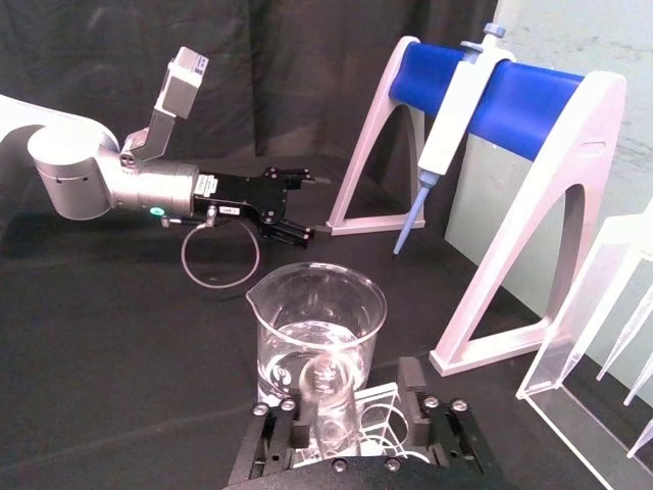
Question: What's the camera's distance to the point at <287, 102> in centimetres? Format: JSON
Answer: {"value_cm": 82.7}

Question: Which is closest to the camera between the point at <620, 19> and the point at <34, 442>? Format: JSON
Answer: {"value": "point at <34, 442>"}

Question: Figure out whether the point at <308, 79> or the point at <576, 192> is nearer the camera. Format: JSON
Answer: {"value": "point at <576, 192>"}

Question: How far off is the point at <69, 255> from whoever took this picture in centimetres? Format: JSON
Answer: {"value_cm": 49.5}

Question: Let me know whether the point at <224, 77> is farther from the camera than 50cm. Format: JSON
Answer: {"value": true}

